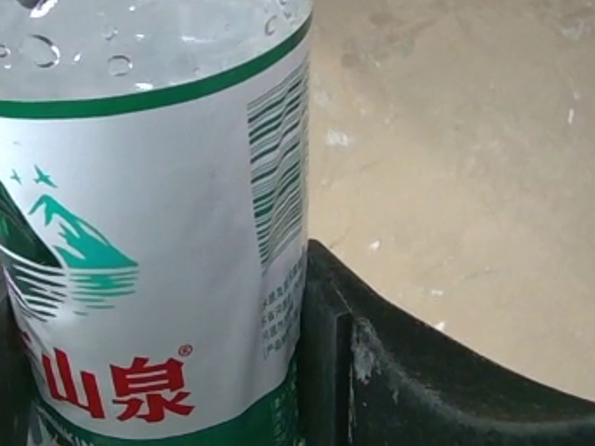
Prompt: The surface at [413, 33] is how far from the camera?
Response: 56.3 centimeters

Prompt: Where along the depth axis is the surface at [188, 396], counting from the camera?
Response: 10.4 centimeters

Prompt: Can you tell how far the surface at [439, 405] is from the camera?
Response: 7.0 centimeters

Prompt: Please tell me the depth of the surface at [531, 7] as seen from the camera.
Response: 52.4 centimeters

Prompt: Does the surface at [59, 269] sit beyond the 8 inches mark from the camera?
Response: Nope

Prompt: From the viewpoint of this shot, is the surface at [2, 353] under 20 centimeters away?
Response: Yep

